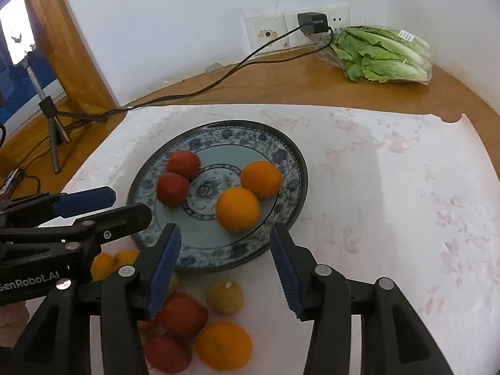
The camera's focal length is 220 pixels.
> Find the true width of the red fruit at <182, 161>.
~3.3 centimeters.
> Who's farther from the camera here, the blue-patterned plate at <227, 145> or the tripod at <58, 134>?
The tripod.
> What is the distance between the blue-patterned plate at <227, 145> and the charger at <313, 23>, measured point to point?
~31.9 centimeters.
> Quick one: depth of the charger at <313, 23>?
~33.7 centimeters.
